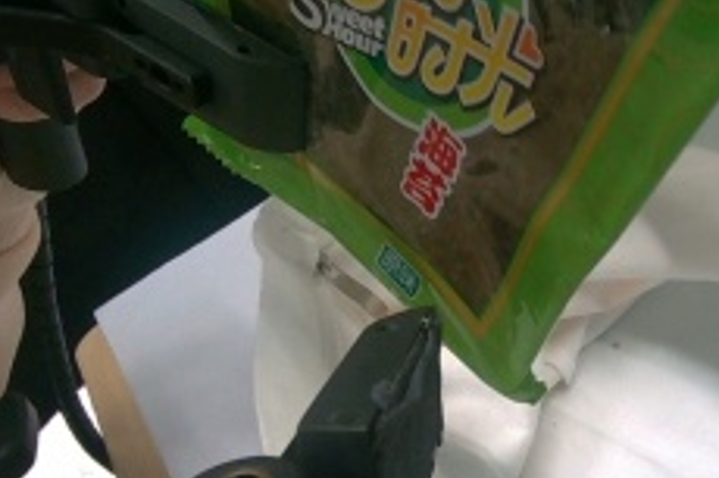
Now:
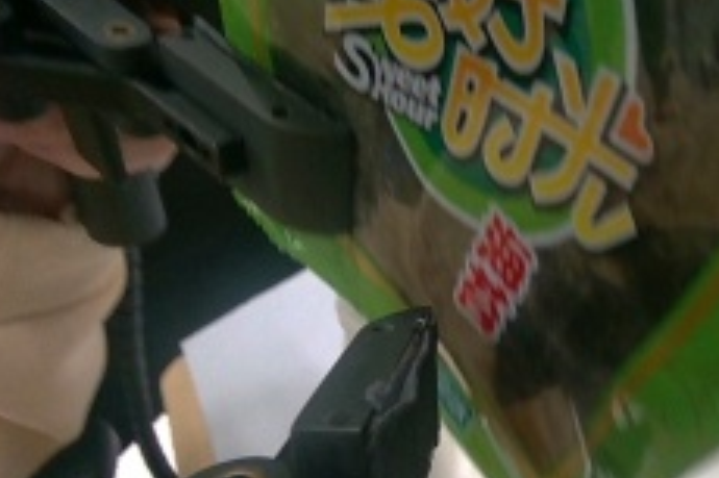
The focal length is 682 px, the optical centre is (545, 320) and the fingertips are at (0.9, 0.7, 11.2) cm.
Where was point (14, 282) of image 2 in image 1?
out of view
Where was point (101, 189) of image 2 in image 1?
[24, 133]
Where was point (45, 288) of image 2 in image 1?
out of view
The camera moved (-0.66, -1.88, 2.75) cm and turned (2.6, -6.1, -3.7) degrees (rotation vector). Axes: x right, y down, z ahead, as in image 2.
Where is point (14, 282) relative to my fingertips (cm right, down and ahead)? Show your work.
Match in image 1: out of view, so can't triangulate
Estimated depth ≈ 22.5 cm
Right of the camera ≈ -17.7 cm
Down from the camera ≈ -1.3 cm
Offset = (right, down, depth) - fingertips = (-17.7, -1.3, 22.5) - (0.9, 0.7, 11.2) = (-18.6, -2.0, 11.3) cm
Between the fingers? no
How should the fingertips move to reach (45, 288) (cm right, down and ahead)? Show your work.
Match in image 1: out of view, so can't triangulate
Estimated depth ≈ 23.4 cm
Right of the camera ≈ -17.4 cm
Down from the camera ≈ -1.1 cm
Offset = (right, down, depth) - fingertips = (-17.4, -1.1, 23.4) - (0.9, 0.7, 11.2) = (-18.3, -1.8, 12.2) cm
Between the fingers? no
